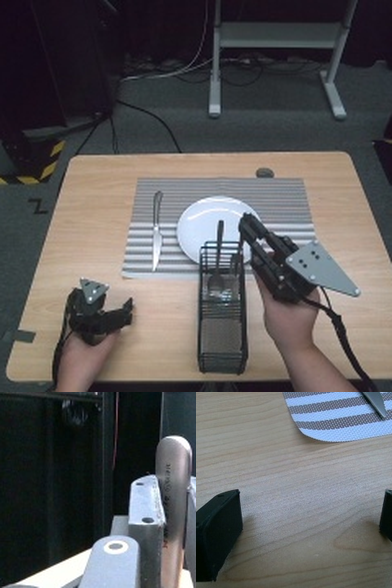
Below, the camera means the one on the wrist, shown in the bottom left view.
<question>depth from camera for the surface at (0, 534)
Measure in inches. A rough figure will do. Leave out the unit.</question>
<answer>52</answer>
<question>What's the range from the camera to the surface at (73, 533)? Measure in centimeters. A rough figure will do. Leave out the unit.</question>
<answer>160</answer>
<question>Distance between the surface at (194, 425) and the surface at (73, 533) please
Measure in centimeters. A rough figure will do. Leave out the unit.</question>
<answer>85</answer>
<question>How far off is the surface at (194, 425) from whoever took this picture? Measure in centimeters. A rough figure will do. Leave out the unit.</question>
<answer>148</answer>
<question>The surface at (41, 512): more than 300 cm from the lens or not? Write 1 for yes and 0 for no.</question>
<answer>0</answer>
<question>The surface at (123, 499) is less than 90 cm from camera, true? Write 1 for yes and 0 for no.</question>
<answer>0</answer>
